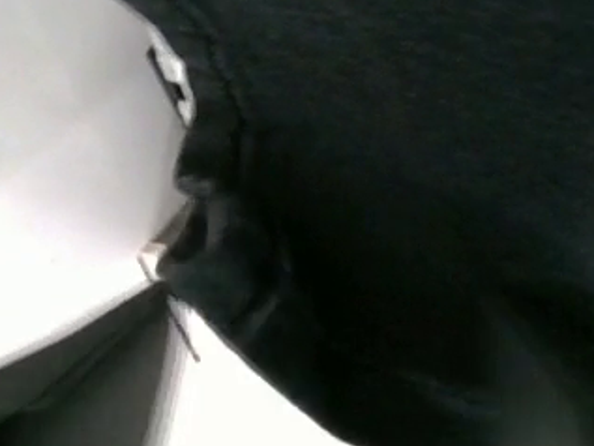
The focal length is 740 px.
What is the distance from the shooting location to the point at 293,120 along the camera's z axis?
0.485 ft

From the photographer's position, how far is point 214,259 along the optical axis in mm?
161

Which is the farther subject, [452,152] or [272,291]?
[272,291]

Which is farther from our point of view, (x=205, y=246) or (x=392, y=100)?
(x=205, y=246)

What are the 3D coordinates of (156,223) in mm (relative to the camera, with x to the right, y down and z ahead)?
(-51, 0, 274)

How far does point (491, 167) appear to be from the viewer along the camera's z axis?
12.8 centimetres

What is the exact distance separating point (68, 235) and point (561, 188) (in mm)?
168

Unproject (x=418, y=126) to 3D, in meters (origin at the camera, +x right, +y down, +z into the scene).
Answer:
(0.022, -0.018, 0.132)

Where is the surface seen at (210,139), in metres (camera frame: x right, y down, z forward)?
(-0.018, -0.018, 0.160)

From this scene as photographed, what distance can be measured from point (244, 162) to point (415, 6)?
0.182 feet

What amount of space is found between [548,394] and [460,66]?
0.056m

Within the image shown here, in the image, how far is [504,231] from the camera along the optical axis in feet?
0.436

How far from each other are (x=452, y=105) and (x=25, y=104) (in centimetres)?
13.2

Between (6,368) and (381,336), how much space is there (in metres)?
0.091

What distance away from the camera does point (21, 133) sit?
21.2 cm

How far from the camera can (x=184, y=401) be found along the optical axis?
34.2cm

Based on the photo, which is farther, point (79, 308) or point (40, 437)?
point (79, 308)

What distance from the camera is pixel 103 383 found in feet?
0.352

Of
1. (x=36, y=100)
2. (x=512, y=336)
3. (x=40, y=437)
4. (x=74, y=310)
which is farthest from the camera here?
(x=74, y=310)

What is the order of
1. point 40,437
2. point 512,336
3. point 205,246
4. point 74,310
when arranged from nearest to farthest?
point 40,437 → point 512,336 → point 205,246 → point 74,310

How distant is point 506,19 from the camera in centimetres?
11.2

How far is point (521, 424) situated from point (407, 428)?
6.1cm

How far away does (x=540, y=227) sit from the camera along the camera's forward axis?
0.418 ft
